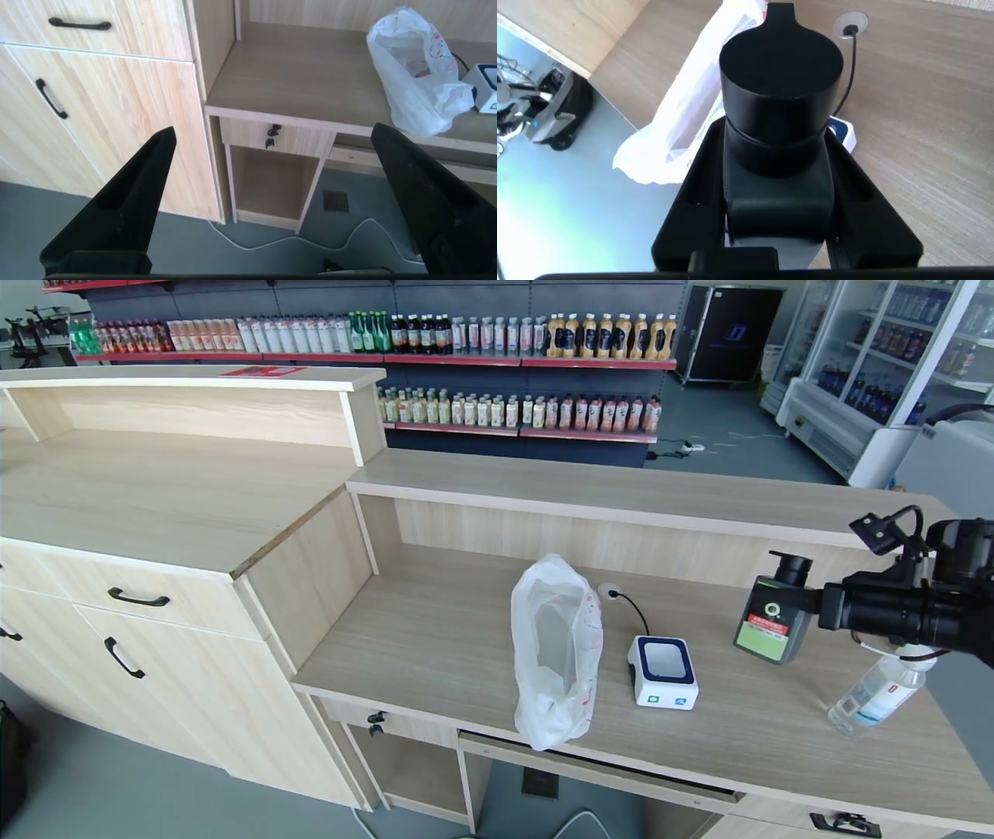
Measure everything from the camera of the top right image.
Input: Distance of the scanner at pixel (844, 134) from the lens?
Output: Maybe 0.345m.
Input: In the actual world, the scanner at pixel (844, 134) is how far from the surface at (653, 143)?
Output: Roughly 0.287m in a straight line.
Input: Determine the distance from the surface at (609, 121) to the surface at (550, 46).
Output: I'd say 1.079m.
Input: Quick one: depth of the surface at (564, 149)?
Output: Maybe 1.747m.
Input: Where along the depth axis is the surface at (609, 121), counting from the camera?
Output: Estimated at 1.632m.
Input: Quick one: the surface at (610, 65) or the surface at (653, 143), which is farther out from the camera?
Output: The surface at (610, 65) is farther.
